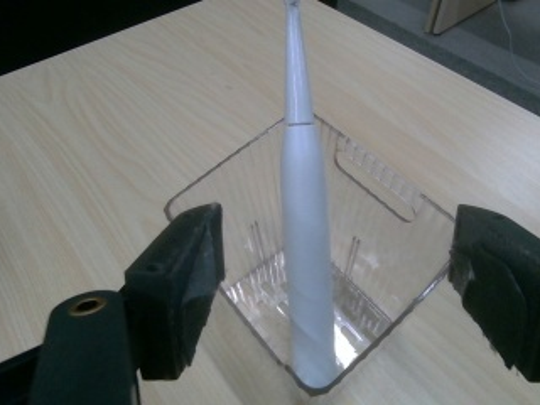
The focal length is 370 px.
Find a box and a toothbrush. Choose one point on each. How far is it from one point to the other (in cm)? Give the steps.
Box: at (385, 181), depth: about 17.5 cm
Toothbrush: at (304, 245), depth: about 18.4 cm
Gap in the image plane: about 5.0 cm
Depth gap = 18.4 - 17.5 = 0.9 cm
Distance = sqrt(gap in the image plane^2 + depth gap^2) = sqrt(5.0^2 + 0.9^2) = 5.1 cm
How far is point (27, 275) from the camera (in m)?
0.266
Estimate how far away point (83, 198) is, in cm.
30.7
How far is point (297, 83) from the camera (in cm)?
17.9
